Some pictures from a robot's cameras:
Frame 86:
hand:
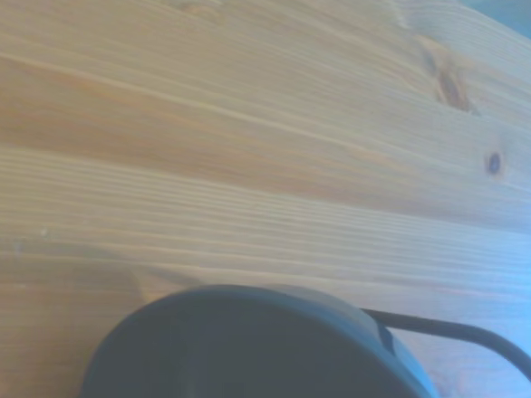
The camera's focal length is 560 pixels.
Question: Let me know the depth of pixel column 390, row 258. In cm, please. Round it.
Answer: 32

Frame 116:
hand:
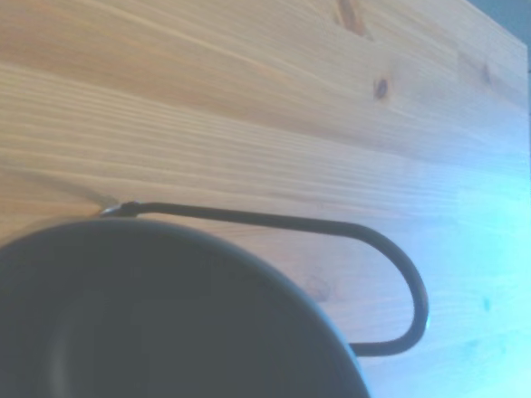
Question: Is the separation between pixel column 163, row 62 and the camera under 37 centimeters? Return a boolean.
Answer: True

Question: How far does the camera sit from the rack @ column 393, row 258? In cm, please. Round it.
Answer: 16

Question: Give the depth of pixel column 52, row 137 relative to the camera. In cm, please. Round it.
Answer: 23

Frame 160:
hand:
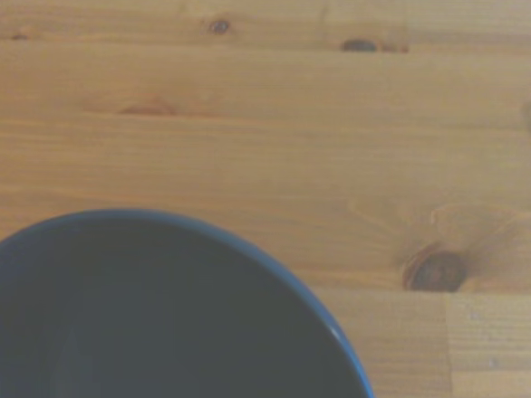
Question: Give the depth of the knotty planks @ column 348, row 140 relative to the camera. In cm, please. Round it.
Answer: 30

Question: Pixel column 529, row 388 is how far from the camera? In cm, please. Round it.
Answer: 25

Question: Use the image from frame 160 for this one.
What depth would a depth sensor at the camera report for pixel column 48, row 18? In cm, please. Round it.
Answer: 32

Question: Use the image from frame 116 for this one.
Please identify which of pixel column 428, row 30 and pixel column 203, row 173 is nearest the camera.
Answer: pixel column 203, row 173

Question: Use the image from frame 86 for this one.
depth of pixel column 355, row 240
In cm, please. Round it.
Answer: 31

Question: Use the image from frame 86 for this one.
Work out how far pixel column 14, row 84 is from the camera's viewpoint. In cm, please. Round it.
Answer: 22

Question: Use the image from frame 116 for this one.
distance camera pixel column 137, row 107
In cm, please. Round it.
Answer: 26

